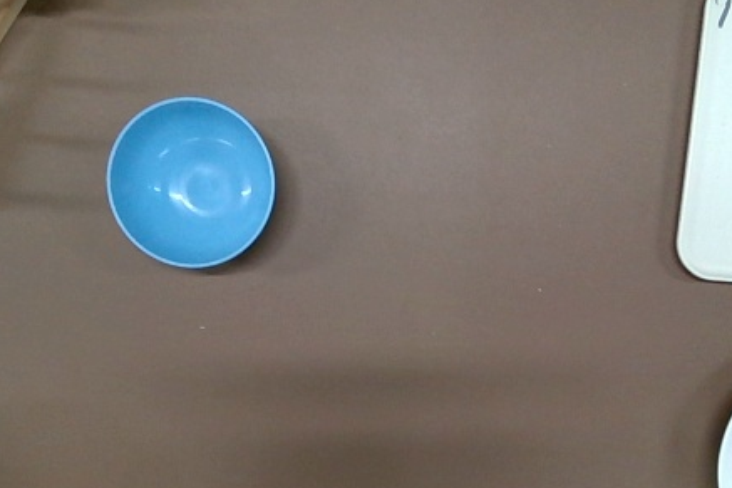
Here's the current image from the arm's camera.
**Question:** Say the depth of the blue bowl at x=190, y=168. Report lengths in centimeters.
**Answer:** From the viewpoint of this photo, the blue bowl at x=190, y=168 is 56.1 centimeters away.

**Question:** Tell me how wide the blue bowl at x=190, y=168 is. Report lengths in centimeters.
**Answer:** Measured across, the blue bowl at x=190, y=168 comes to 13.3 centimeters.

